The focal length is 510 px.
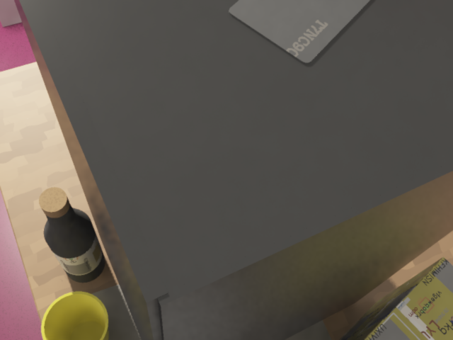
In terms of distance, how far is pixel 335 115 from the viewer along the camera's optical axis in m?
0.25

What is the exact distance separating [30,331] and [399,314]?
1.31 m

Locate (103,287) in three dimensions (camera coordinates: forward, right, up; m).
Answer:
(0.751, -0.181, -0.173)

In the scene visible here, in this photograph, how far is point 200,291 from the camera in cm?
21.2

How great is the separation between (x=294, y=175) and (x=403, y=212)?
0.268 feet

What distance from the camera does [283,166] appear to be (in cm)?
23.6

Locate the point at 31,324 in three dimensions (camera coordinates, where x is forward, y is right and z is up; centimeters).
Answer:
(155.7, -59.5, -47.0)

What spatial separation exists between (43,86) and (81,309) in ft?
1.39

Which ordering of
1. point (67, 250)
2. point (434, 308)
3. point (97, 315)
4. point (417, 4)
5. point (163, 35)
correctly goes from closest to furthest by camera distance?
point (163, 35), point (417, 4), point (434, 308), point (67, 250), point (97, 315)

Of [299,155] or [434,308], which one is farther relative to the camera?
[434,308]

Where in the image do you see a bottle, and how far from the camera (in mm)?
(71,236), 614 mm

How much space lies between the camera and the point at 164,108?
0.24 meters

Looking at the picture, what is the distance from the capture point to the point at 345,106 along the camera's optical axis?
25.5 centimetres

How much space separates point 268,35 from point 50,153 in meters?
0.66

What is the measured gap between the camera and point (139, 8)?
273 mm

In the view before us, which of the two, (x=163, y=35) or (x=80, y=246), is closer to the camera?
(x=163, y=35)

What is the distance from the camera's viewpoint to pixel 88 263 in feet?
2.26

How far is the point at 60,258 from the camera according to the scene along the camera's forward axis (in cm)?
65.5
